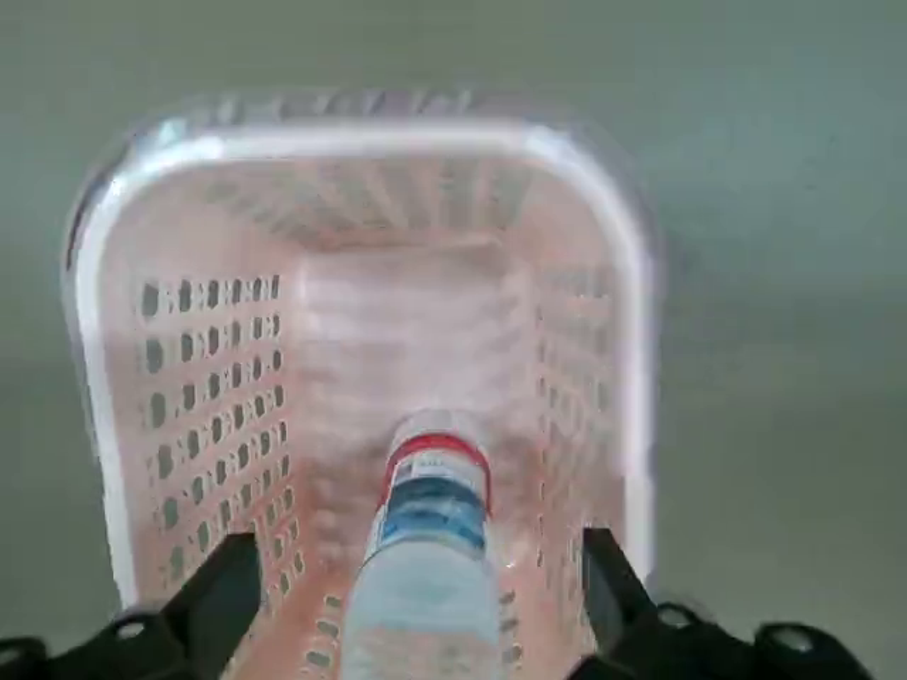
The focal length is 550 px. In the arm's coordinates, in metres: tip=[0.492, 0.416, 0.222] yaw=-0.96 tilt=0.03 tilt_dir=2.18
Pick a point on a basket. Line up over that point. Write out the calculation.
Basket: at (303, 269)
Where the gripper would land: (453, 395)
Error right in the picture ≈ -0.088 m
Error up in the picture ≈ 0.079 m
Picture right, in the arm's axes = (cos(yaw), sin(yaw)) = (cos(-0.96), sin(-0.96)) = (0.574, -0.819)
Picture up, in the arm's axes = (-sin(yaw), cos(yaw)) = (0.819, 0.574)
Move = error right · picture right + error up · picture up = -0.088 · (0.574, -0.819) + 0.079 · (0.819, 0.574) = (0.014, 0.117) m
New position = tip + move = (0.492, 0.416) + (0.014, 0.117) = (0.506, 0.533) m
Length of the move = √(0.014² + 0.117²) = 0.118 m
Lined up before the move (within 0.02 m)? 0.118 ≥ 0.02, so no
